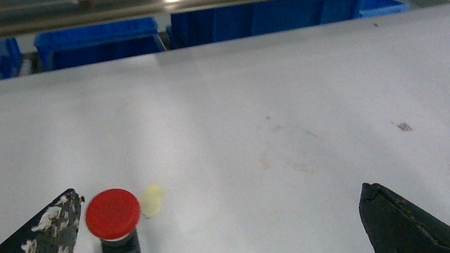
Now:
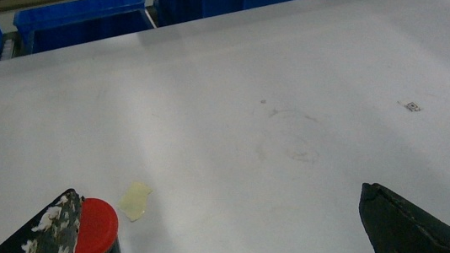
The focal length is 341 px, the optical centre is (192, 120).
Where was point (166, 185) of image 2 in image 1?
[178, 188]
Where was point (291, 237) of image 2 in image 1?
[291, 237]
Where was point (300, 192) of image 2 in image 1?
[300, 198]
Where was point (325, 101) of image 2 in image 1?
[325, 119]
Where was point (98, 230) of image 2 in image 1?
[123, 215]
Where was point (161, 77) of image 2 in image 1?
[175, 93]
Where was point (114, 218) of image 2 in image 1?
[136, 206]
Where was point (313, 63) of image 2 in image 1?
[315, 85]
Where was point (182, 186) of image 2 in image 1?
[193, 189]
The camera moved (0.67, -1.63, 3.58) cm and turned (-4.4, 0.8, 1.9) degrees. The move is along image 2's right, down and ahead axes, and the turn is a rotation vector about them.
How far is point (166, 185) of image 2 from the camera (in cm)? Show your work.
Same point in image 1: (178, 188)
Lens distortion: small
Without the rotation = (178, 188) rotated by (4.4, -0.8, -1.9) degrees = (175, 162)
Disparity in y = 162 - 185 = -23 px
Pixels from centre = 162 - 120 = 42 px
Depth = (focal length × move down - pixels from centre × move ahead) / disparity = (341 × (-1.63) - 42 × 3.58) / (-23) = (-555.83 - 150.36) / (-23) = -706.19 / (-23) = 30.7 cm
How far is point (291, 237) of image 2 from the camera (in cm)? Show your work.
Same point in image 1: (291, 237)
Lens distortion: small
Without the rotation = (291, 237) rotated by (4.4, -0.8, -1.9) degrees = (287, 205)
Disparity in y = 205 - 237 = -32 px
Pixels from centre = 205 - 120 = 85 px
Depth = (focal length × move down - pixels from centre × move ahead) / disparity = (341 × (-1.63) - 85 × 3.58) / (-32) = (-555.83 - 304.3) / (-32) = -860.13 / (-32) = 26.9 cm
